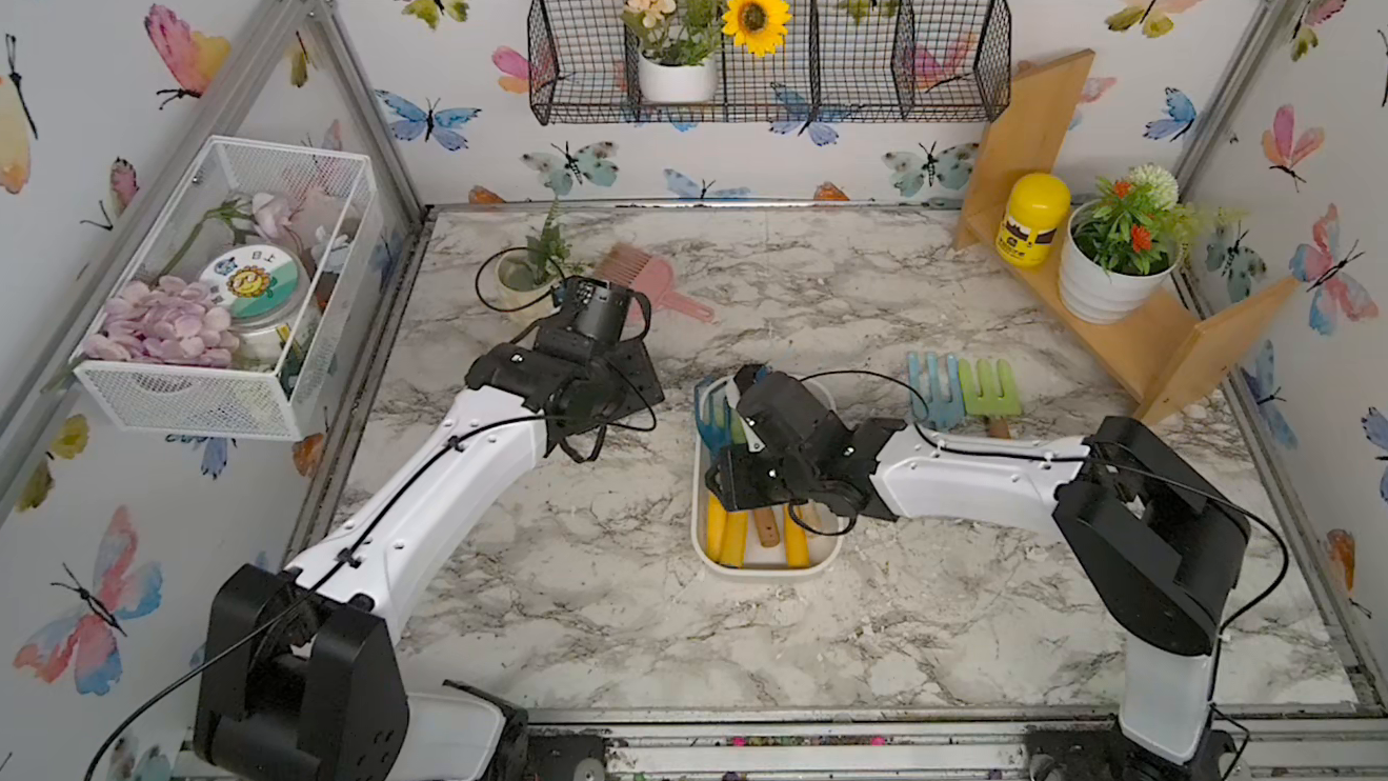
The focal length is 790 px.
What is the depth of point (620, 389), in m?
0.731
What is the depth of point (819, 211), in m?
1.256
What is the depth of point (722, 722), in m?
0.798
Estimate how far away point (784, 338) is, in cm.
108.6
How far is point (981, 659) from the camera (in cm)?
82.9
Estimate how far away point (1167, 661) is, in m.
0.511
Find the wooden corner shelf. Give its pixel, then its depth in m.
(1153, 361), 0.956 m
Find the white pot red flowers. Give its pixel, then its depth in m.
(1122, 241), 0.885 m
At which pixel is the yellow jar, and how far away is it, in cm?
(1039, 201), 99.5 cm
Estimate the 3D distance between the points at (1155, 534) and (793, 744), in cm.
45.3
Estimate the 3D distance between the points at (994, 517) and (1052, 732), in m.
0.352
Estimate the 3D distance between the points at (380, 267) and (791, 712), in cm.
85.2
